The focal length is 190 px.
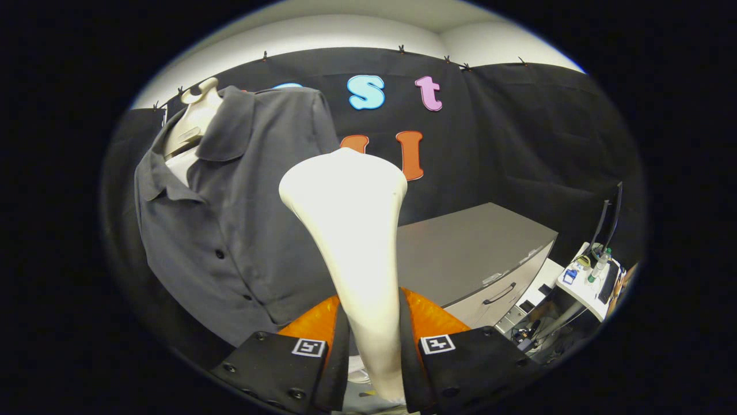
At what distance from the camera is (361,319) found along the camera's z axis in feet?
0.332

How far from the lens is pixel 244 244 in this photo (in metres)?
0.239

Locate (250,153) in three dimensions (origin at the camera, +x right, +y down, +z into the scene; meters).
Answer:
(-0.175, -0.100, 0.214)

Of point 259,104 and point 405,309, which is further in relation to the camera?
point 259,104

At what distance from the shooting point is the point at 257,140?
21.3 cm

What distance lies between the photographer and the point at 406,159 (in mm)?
1042

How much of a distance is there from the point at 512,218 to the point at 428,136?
77.8 cm

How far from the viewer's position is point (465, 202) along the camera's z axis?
1.347m

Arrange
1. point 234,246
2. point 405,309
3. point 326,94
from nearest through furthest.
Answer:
point 405,309 → point 234,246 → point 326,94

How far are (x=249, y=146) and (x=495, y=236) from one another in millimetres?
604

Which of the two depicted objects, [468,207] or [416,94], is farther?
[468,207]

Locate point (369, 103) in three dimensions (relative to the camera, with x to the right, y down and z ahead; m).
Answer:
(-0.021, -0.672, 0.829)

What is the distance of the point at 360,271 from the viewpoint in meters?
0.107

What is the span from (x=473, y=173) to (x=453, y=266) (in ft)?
3.874

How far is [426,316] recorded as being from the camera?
9.3 cm

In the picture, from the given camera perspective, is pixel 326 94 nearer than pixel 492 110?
Yes

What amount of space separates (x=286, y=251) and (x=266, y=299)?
123 millimetres

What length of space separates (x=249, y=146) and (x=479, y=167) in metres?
1.466

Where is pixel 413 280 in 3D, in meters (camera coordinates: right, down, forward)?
(0.082, 0.154, 0.362)

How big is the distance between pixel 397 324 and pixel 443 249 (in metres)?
0.378

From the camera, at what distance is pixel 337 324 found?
8.8 cm

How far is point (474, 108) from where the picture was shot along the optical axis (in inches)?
41.44

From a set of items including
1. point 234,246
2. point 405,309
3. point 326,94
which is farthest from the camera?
point 326,94
